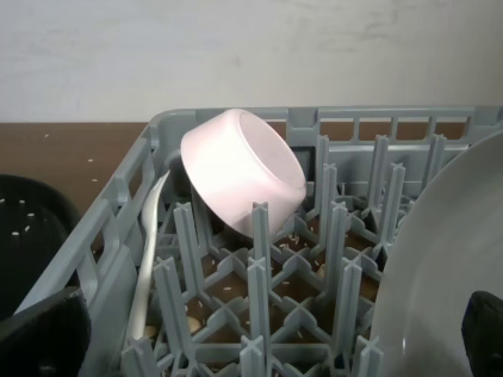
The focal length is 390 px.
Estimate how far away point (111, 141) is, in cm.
57.0
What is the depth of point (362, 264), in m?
0.319
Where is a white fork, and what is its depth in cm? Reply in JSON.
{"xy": [146, 253], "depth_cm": 31.1}
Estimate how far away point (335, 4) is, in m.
0.542
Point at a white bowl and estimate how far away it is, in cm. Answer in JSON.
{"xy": [244, 174], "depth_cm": 29.1}
